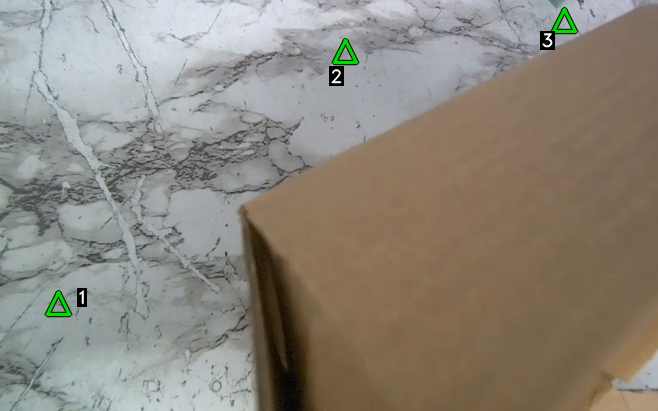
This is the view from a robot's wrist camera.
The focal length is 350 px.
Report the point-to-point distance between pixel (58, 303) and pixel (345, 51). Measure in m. 0.241
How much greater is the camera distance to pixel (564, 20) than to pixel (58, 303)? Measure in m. 0.176
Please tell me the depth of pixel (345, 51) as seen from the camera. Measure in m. 0.265
